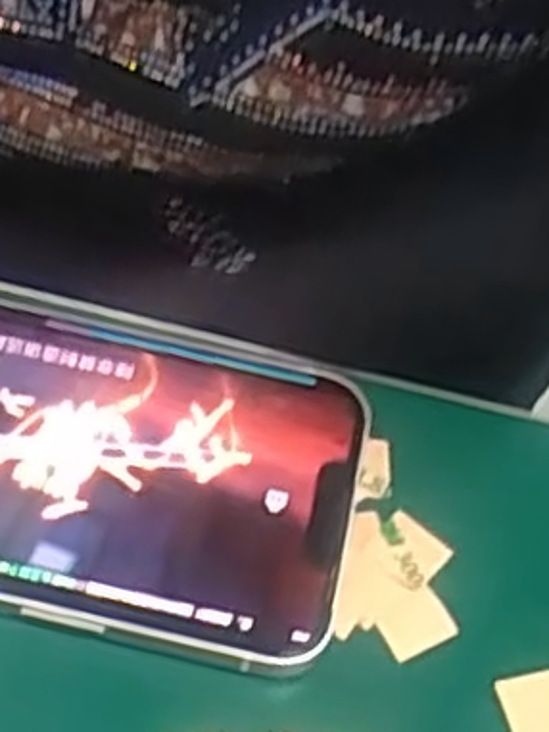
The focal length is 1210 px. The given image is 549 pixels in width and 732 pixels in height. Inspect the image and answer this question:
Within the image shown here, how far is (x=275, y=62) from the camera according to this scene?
0.811ft

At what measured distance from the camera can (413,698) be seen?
0.783ft

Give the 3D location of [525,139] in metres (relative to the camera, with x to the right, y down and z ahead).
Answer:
(0.047, -0.042, 0.244)

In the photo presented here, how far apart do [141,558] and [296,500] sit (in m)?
0.035

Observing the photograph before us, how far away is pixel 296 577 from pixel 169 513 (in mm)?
29

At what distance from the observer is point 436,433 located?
27.5cm

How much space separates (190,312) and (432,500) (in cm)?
8.9

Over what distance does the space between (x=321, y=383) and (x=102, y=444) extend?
51 mm

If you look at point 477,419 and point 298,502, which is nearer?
point 298,502

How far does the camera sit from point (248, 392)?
264 millimetres

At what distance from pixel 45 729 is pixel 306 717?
0.051m

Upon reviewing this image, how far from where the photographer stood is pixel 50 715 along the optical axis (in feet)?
0.727

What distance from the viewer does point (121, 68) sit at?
0.269 meters

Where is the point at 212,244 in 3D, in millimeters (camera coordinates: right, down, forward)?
(-16, -30, 310)

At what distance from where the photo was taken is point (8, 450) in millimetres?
248

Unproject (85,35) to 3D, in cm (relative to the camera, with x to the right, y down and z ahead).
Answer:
(-4.1, -7.0, 26.8)

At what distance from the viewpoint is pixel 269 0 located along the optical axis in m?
0.243

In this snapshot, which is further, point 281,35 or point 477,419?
point 477,419

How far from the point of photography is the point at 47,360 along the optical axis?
0.263 meters

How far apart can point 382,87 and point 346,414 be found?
67mm

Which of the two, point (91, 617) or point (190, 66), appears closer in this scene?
point (91, 617)
